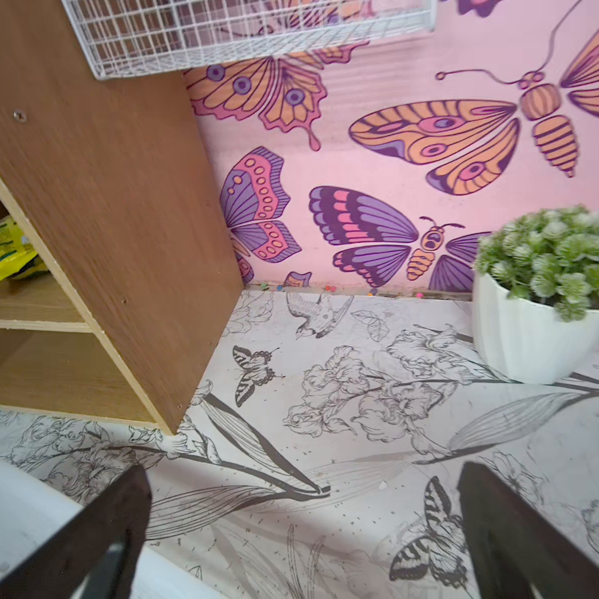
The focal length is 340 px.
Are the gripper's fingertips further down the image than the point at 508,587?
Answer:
no
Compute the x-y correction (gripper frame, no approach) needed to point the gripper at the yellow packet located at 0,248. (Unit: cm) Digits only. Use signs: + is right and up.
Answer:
[-30.7, -2.3]
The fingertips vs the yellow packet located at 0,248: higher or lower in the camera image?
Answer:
lower
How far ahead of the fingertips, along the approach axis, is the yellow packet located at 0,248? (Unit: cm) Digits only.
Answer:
25.3
